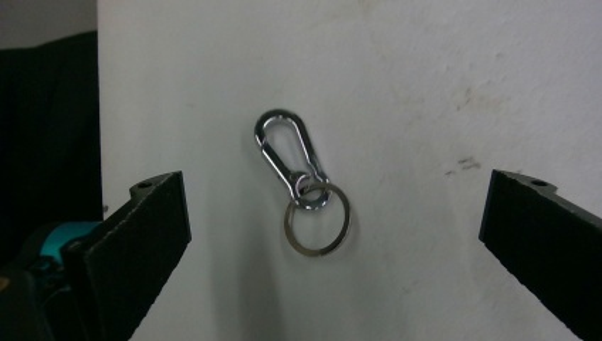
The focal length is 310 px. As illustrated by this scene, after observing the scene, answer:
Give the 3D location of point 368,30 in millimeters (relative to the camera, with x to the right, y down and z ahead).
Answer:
(34, -71, 156)

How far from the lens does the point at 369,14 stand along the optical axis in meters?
0.158

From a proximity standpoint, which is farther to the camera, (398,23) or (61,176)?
(61,176)

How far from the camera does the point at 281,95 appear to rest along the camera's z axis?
0.486 feet

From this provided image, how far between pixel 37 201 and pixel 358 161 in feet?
0.912

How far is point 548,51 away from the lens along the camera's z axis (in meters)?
0.148

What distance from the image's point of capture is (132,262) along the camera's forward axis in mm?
66

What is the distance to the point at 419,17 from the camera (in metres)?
0.157

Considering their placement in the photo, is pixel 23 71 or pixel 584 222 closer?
pixel 584 222

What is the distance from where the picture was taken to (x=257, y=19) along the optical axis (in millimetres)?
161

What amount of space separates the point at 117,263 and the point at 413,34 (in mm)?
158

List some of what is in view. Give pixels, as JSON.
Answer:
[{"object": "keyring clip", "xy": [298, 179]}]

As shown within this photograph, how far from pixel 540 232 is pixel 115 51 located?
192mm

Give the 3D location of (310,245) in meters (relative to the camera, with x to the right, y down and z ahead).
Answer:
(0.004, 0.031, 0.129)

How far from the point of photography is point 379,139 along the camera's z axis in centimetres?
14.0

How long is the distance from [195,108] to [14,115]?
24.0 centimetres

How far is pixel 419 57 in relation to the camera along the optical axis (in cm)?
15.0

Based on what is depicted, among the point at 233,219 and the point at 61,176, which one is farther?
the point at 61,176
